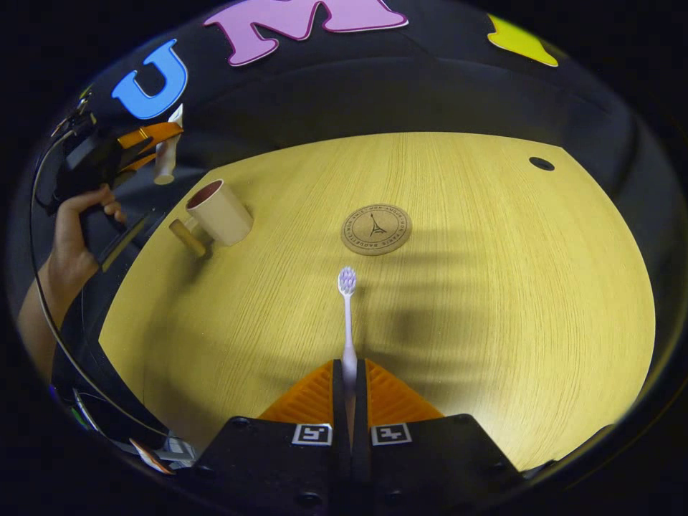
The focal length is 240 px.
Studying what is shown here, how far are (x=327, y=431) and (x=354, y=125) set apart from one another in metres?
0.577

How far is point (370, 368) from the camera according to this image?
0.408ft

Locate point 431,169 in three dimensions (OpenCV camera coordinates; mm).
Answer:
(152, -174, 351)

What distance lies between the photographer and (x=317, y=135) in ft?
1.644

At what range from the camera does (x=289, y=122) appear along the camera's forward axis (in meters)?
0.461

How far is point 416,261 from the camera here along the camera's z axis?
0.249 metres

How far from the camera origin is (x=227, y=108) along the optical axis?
39.9 centimetres

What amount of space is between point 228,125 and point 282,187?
0.308 m

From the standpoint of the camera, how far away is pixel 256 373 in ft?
0.681

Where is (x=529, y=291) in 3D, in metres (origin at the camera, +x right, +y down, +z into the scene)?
(0.200, 0.039, 0.185)

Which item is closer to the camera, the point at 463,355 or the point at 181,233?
the point at 463,355

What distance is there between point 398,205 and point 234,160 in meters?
0.578

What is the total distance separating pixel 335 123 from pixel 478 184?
14.04 inches

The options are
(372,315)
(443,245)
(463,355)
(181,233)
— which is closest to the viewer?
(463,355)

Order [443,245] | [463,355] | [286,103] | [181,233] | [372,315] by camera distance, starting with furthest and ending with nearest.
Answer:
[286,103] → [181,233] → [443,245] → [372,315] → [463,355]

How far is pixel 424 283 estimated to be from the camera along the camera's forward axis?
22.9 cm

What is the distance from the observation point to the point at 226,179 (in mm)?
558

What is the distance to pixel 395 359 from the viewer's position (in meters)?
0.188

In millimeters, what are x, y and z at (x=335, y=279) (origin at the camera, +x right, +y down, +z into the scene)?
(-10, 27, 262)

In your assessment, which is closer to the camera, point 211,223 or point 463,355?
point 463,355

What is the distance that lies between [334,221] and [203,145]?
556 mm

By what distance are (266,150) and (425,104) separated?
44.1 centimetres

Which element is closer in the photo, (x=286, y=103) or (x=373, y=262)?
(x=373, y=262)
